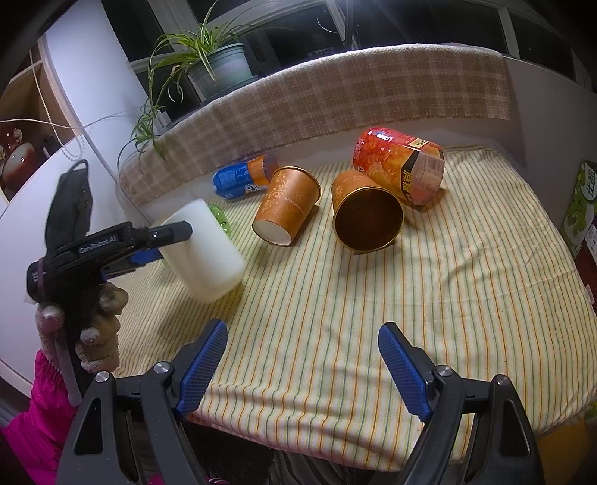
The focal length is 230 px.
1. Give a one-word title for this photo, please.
Tabletop
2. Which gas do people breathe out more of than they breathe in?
Carbon dioxide
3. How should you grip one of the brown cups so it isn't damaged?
Gently, without squeezing hard
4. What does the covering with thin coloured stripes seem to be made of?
Woven fabric
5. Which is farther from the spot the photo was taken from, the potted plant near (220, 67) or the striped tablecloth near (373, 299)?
The farther one is the potted plant.
